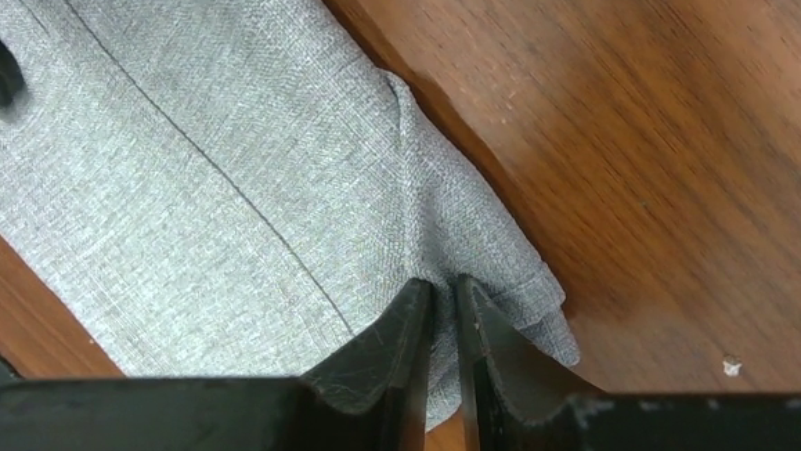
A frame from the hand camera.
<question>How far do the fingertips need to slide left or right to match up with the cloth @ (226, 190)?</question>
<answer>68 mm left</answer>
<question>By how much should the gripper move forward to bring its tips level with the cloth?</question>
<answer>34 mm</answer>
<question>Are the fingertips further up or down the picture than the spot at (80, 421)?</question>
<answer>up</answer>
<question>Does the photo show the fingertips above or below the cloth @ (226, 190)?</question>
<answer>below</answer>
